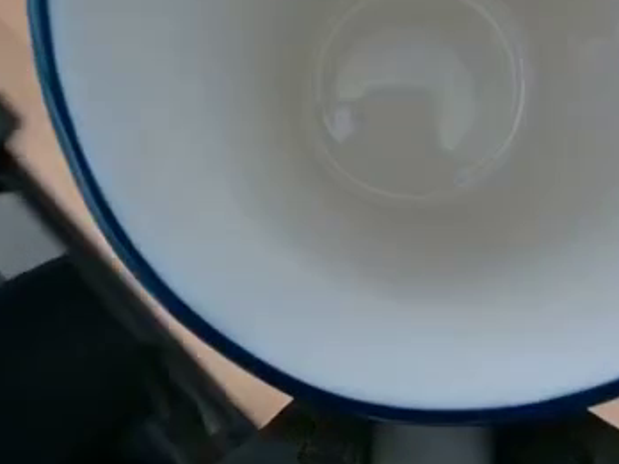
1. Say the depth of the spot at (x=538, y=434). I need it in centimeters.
Around 6.5 centimeters.
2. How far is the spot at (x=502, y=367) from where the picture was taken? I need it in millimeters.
Around 67 millimeters.
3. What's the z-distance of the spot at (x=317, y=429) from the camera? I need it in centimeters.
Around 6.7 centimeters.
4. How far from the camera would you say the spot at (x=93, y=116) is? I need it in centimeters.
Around 7.6 centimeters.
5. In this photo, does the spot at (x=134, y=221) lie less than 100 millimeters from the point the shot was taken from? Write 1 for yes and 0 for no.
1
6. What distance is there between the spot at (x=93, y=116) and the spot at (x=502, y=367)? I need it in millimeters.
Around 59 millimeters.
